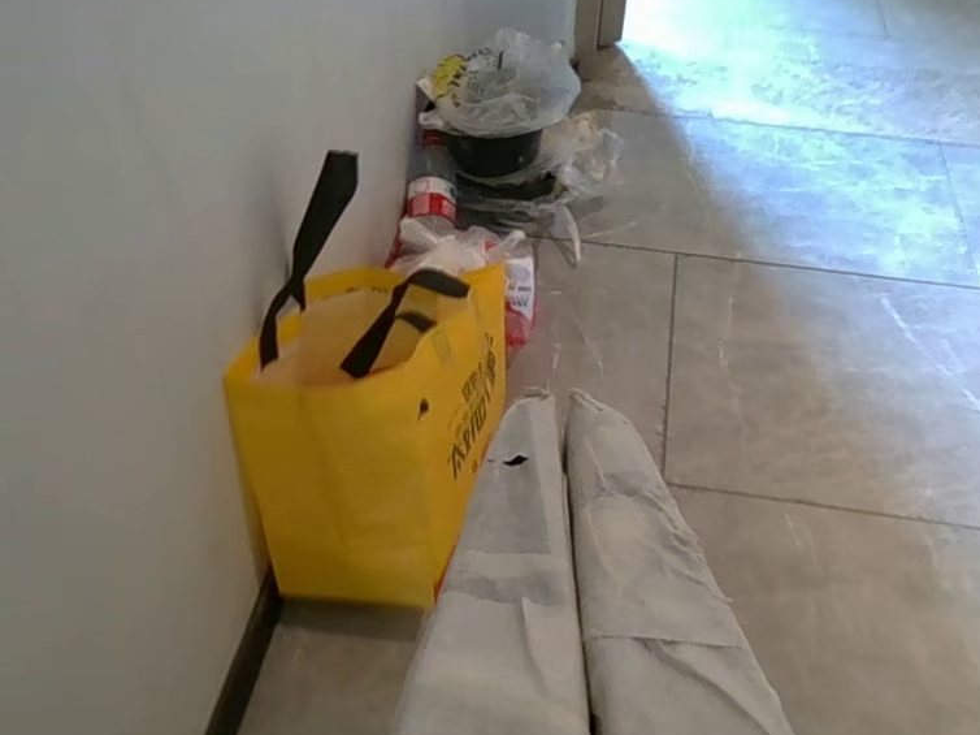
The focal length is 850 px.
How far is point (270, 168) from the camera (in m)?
0.695
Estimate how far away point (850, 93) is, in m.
1.478
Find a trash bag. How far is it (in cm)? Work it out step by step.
Position in the image: (504, 89)
Endpoints: (436, 115), (568, 60)
Span in the image = sqrt((568 - 436)**2 + (115 - 60)**2) = 143 px
Actual span ~ 20.0 cm
Depth = focal length * actual span / span in the image = 850 * 20.0 / 143 = 118.9 cm
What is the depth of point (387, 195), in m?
1.064
